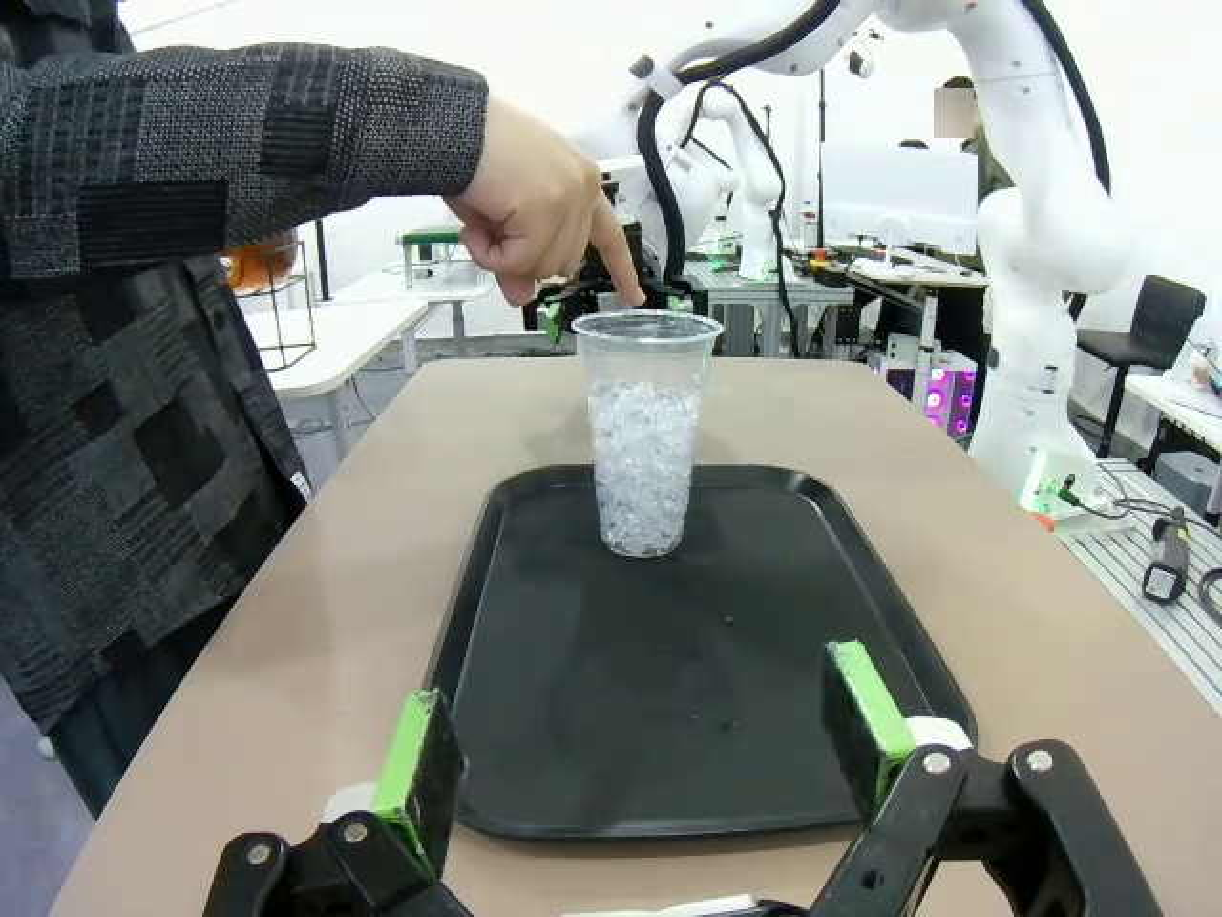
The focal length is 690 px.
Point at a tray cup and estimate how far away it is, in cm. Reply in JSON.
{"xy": [646, 358], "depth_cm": 38.5}
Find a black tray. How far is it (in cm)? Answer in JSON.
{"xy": [638, 698], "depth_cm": 33.6}
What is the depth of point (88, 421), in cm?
33.8
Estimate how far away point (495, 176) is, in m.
0.304
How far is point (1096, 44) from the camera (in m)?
2.315
